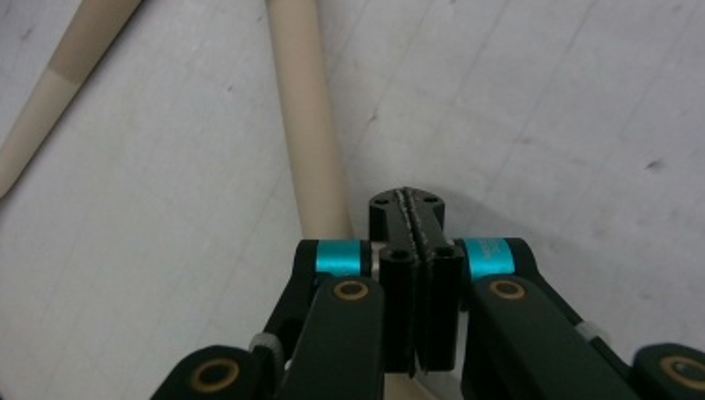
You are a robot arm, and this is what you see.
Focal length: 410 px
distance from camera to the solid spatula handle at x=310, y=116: 119 mm.
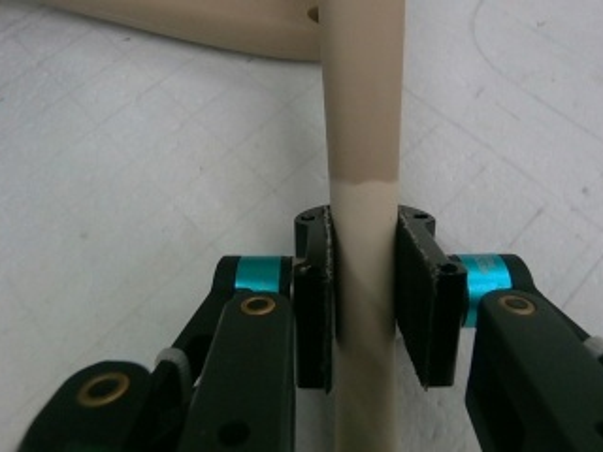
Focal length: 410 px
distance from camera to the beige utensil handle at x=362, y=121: 80 mm.
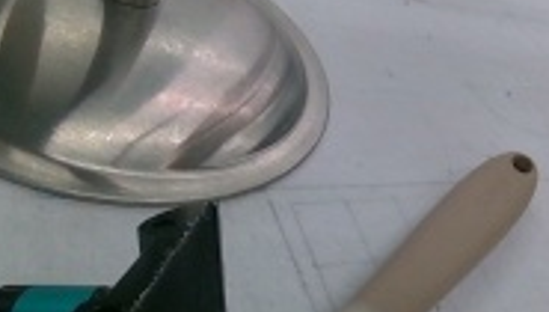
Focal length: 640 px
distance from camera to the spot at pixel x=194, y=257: 90 mm.
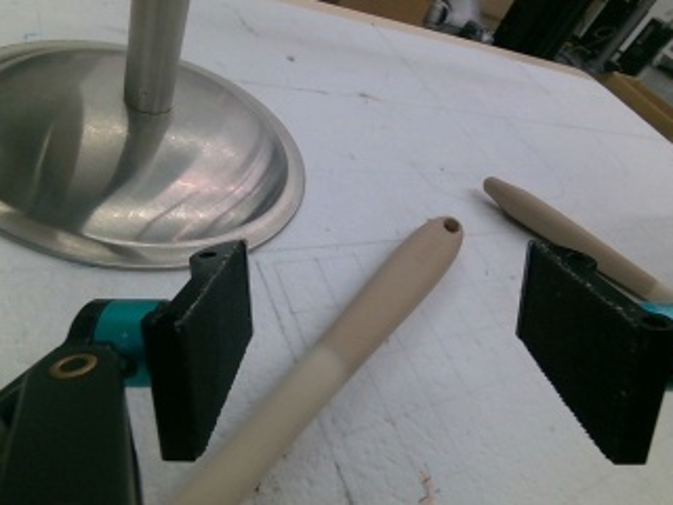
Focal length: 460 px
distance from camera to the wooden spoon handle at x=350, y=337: 153 mm.
